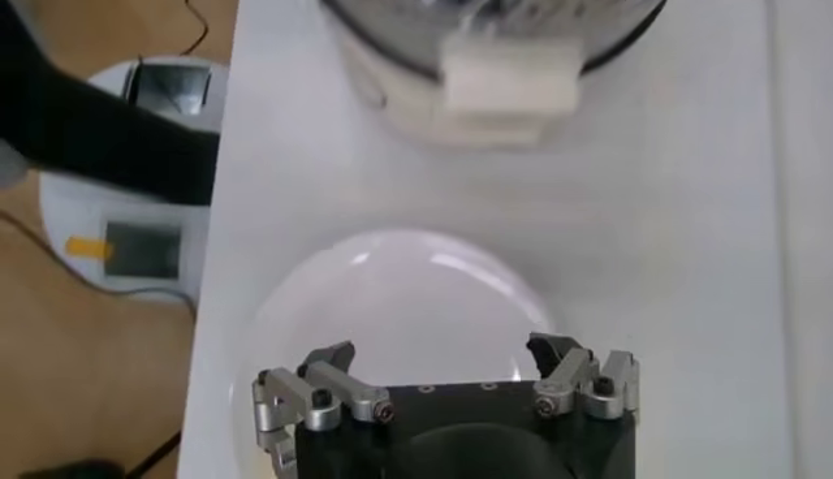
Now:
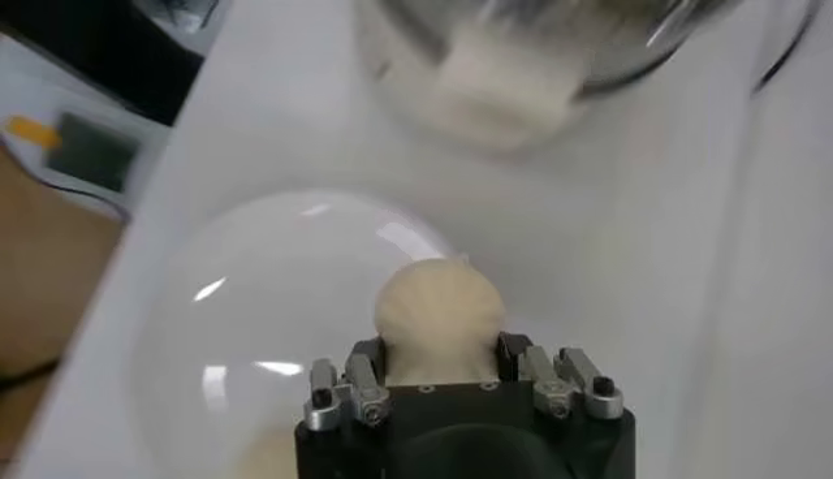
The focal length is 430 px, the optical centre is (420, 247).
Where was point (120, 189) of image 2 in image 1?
[176, 276]
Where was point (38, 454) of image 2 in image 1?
out of view
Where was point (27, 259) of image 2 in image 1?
[116, 361]
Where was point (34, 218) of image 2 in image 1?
[110, 322]
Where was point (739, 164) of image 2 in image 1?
[774, 77]
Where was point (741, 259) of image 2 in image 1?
[805, 175]
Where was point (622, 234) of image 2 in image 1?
[669, 187]
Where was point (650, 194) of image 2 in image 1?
[686, 138]
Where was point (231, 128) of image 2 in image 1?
[263, 201]
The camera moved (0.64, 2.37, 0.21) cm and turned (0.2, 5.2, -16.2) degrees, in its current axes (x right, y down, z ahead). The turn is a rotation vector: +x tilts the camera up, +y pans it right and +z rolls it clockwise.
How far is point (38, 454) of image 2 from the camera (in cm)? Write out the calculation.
In image 1: out of view, so can't triangulate
Depth ≈ 35.6 cm
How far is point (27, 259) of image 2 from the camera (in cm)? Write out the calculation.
In image 1: (116, 361)
Lens distortion: small
Without the rotation = (116, 361) rotated by (-0.2, -5.2, 16.2) degrees = (31, 269)
Disparity in y = 269 - 259 = 10 px
Pixels from centre = 269 - 247 = 22 px
Depth = (focal length × move down - pixels from centre × move ahead) / disparity = (430 × 2.37 - 22 × 0.21) / 10 = (1019.1 - 4.62) / 10 = 1014.48 / 10 = 101.4 cm
